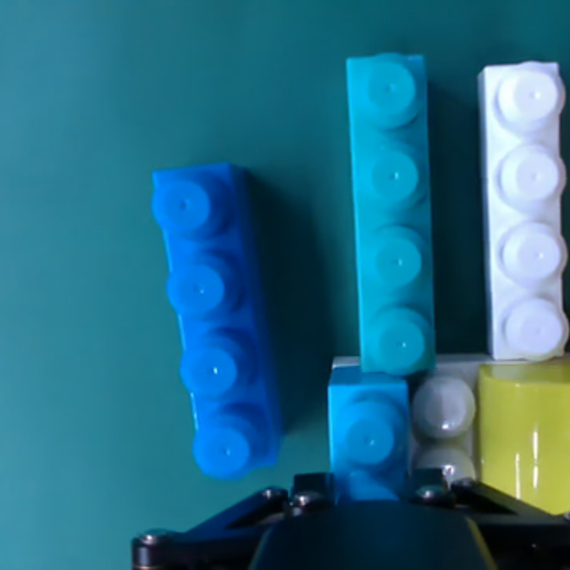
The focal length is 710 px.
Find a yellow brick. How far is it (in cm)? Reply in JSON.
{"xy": [569, 421], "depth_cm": 27.3}
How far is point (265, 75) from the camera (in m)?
0.32
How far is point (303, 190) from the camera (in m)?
0.33
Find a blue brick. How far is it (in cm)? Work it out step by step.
Position in the image: (200, 198)
Edge pixels: (194, 167), (241, 475)
Apparent size = sqrt((241 - 194)**2 + (475 - 167)**2) = 312 px
Real size ~ 12.0 cm
Distance = focal length * real size / apparent size = 710 * 12.0 / 312 = 27.3 cm
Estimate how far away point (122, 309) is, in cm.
32.9
